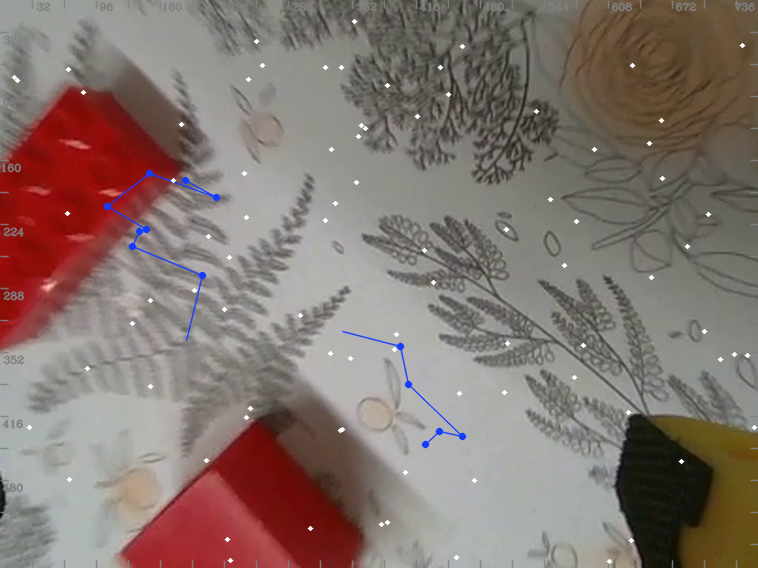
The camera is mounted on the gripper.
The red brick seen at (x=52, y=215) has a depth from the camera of 175 mm.
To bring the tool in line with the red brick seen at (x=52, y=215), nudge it left.
